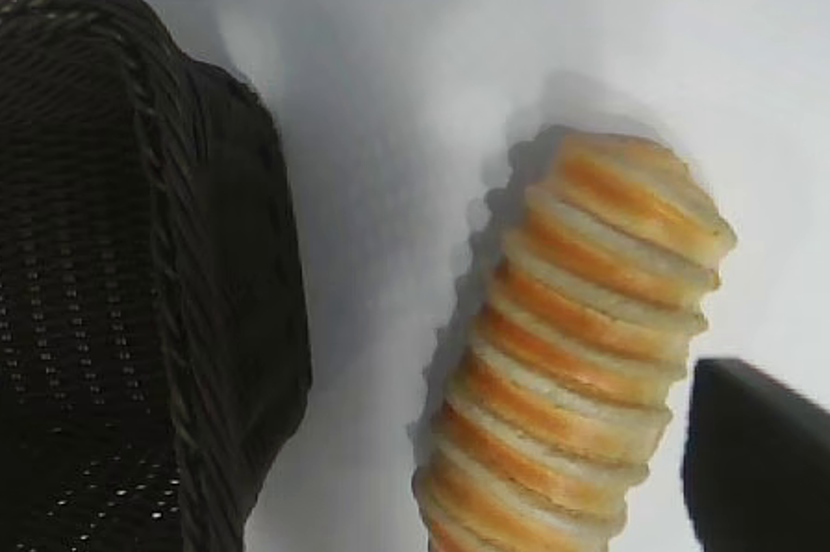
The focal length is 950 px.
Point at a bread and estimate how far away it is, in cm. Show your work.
Location: (569, 367)
Opposite edges: (467, 331), (672, 412)
Apparent size = √((672 - 467)² + (412 - 331)²) = 220 px
Actual size ≈ 6.1 cm
Distance = focal length · actual size / apparent size = 950 · 6.1 / 220 = 26.3 cm
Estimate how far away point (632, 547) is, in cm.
29.1
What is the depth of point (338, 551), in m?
0.331
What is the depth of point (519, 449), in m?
0.264
